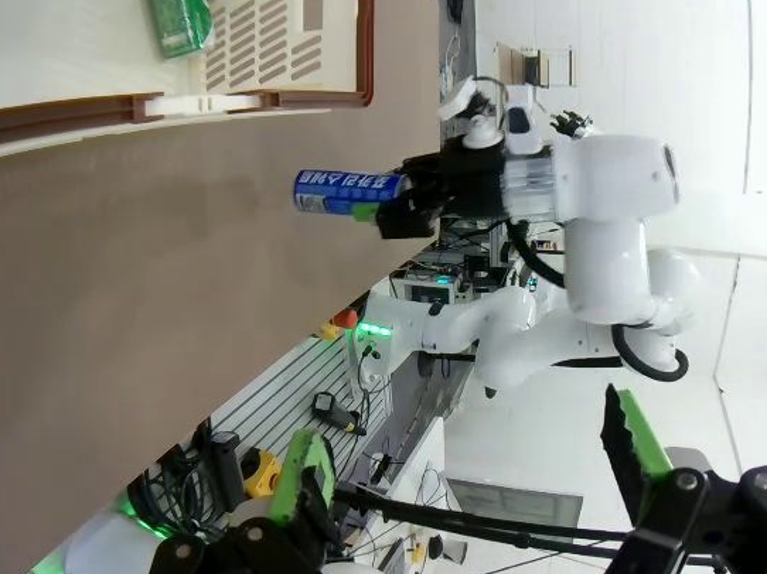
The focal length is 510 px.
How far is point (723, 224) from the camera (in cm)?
407.9
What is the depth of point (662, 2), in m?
3.513
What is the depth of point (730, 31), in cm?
340.8
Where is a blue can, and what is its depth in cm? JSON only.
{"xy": [344, 190], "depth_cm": 56.0}
